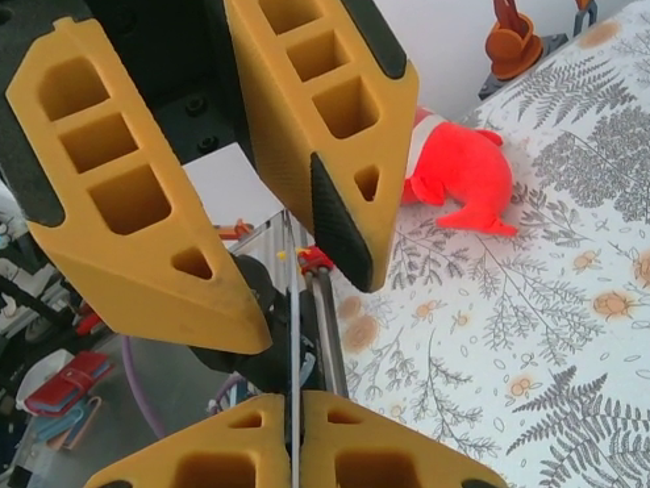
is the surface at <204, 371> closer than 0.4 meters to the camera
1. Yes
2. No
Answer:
2. No
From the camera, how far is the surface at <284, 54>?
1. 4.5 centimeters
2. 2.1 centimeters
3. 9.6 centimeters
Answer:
3. 9.6 centimeters
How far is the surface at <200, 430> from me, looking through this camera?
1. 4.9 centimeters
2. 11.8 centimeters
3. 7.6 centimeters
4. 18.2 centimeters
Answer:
3. 7.6 centimeters
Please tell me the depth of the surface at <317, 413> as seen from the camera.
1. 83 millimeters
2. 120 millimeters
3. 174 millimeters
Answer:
1. 83 millimeters
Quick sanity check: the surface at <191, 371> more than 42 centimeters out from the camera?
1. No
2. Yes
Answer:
2. Yes
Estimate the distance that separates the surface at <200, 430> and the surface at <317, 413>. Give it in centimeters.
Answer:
1.8 centimeters.
